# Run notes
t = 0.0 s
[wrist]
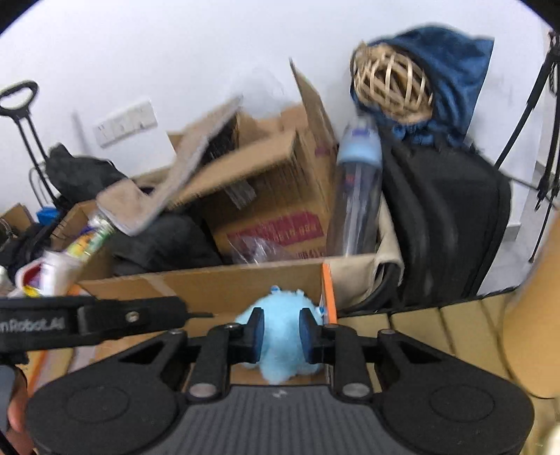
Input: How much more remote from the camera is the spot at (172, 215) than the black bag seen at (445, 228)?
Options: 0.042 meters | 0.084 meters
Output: 0.084 meters
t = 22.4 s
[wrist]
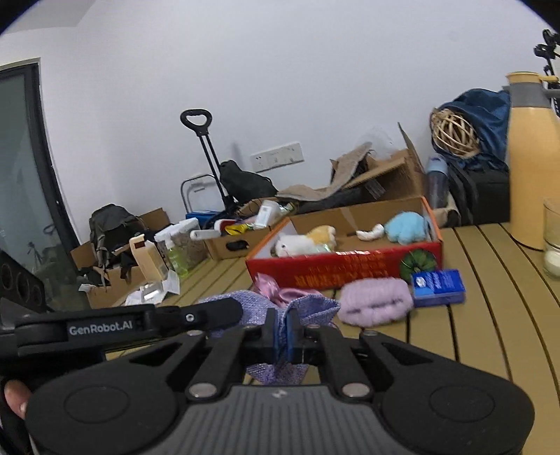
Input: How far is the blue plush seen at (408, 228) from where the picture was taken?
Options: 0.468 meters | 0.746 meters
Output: 0.468 meters
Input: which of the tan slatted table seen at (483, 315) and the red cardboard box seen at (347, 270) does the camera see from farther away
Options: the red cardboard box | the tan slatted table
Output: the red cardboard box
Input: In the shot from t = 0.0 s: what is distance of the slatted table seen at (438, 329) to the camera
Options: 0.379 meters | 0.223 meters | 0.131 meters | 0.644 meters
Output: 0.223 meters
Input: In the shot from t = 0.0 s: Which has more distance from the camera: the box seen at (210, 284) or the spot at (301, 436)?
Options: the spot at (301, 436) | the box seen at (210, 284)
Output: the box seen at (210, 284)
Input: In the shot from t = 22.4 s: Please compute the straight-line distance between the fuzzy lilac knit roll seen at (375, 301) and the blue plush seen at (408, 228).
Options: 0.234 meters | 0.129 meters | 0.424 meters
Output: 0.234 meters
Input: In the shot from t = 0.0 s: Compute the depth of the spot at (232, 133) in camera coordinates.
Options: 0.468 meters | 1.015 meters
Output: 0.468 meters
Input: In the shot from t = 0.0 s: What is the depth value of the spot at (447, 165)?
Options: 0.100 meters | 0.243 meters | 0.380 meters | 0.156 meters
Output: 0.380 meters
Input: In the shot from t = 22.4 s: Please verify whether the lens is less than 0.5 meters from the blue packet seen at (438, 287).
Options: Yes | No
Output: Yes
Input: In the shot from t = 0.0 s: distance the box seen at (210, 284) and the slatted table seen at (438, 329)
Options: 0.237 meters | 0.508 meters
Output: 0.237 meters
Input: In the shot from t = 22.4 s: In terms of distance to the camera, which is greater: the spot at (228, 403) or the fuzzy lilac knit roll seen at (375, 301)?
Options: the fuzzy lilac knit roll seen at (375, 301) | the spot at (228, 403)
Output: the fuzzy lilac knit roll seen at (375, 301)
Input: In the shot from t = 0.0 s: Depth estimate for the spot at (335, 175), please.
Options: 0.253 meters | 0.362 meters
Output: 0.362 meters
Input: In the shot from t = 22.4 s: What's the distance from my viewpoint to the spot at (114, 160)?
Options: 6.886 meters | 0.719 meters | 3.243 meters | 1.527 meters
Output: 1.527 meters
